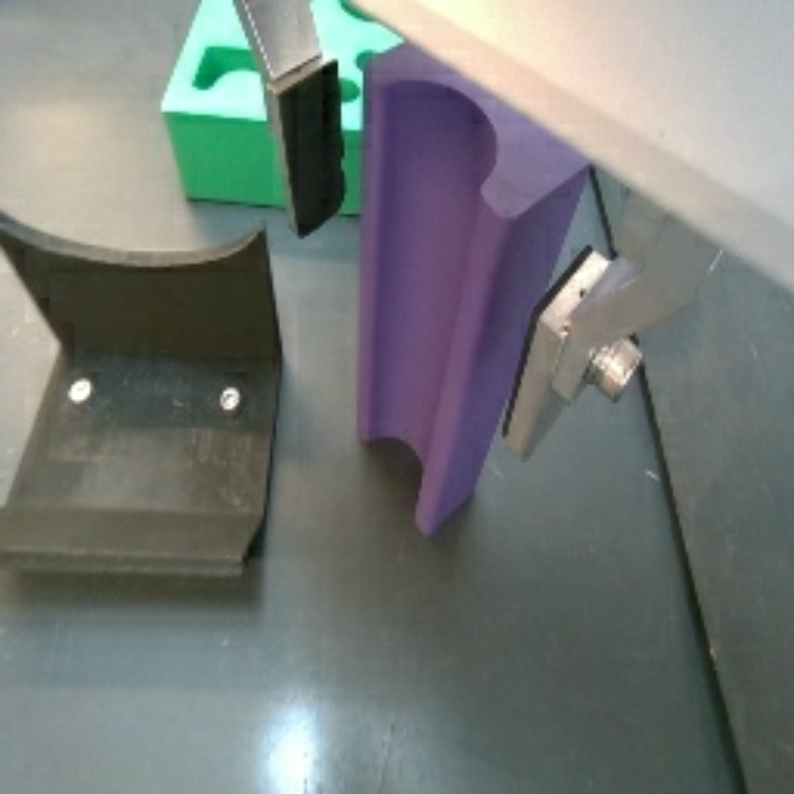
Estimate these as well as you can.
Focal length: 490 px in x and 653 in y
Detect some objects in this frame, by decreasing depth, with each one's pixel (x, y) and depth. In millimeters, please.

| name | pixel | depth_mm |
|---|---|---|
| green foam block | [212, 103] | 283 |
| black curved bracket | [141, 392] | 250 |
| purple plastic block | [469, 206] | 151 |

